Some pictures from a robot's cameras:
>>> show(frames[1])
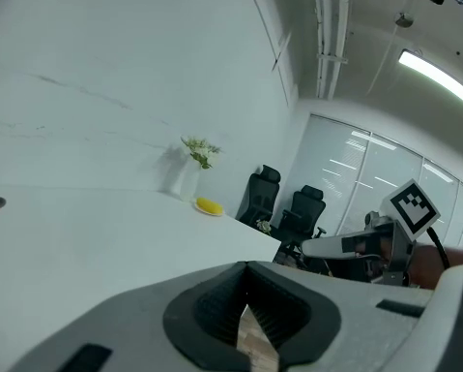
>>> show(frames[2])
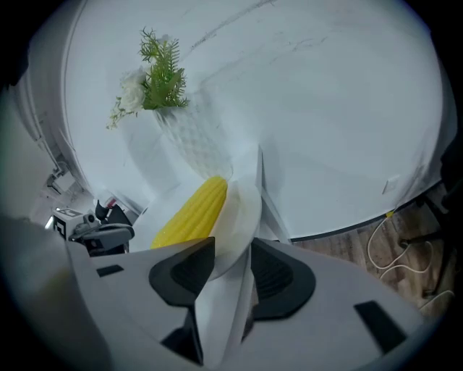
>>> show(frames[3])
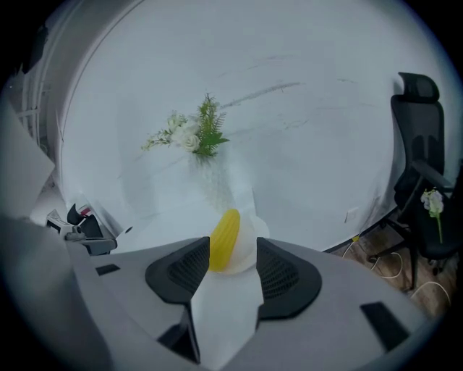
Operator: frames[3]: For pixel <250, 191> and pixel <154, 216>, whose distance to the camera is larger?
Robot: Pixel <154, 216>, I'd say.
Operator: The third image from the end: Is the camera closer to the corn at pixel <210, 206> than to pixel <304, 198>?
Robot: Yes
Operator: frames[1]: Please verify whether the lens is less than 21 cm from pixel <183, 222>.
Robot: No
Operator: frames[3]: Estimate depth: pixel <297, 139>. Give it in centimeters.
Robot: 34 cm.
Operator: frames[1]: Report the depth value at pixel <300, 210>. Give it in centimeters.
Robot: Somewhere near 211 cm.
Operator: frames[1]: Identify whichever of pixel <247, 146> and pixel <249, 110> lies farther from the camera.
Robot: Pixel <247, 146> is the farther one.
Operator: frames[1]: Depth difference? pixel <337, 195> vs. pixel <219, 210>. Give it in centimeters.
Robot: 137 cm, approximately.
